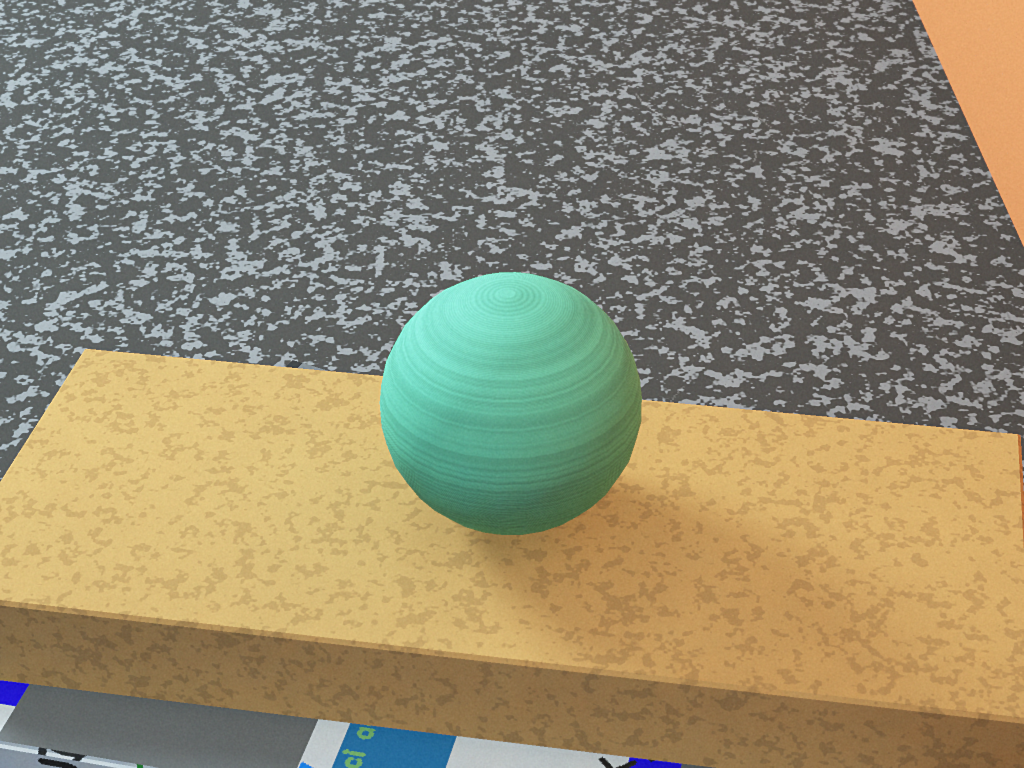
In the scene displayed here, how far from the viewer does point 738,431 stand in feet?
1.40

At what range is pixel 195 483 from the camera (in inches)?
16.41

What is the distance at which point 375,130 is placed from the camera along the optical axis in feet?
2.43

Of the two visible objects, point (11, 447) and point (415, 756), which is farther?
point (11, 447)

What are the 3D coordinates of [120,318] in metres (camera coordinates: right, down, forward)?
(-0.133, -0.022, 0.637)

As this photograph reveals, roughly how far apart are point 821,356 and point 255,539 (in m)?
0.26

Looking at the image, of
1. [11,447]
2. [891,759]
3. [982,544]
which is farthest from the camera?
[11,447]

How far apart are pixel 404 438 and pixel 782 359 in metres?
0.26

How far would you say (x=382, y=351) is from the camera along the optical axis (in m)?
0.62

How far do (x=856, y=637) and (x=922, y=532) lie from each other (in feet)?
0.12

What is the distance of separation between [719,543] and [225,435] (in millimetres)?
117

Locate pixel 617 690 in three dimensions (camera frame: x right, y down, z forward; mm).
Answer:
(21, 60, 369)

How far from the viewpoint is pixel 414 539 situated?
400 millimetres

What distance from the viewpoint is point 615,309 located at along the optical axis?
0.64 m

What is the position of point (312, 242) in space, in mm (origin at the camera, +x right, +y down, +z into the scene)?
(-72, -51, 674)

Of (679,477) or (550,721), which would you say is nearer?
(550,721)

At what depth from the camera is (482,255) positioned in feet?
2.18

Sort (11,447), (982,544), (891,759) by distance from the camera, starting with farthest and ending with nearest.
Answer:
(11,447)
(982,544)
(891,759)

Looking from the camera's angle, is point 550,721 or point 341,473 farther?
point 341,473

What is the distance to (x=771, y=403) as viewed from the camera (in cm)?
59.0

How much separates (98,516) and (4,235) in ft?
0.99

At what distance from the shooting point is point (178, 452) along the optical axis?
0.43 meters
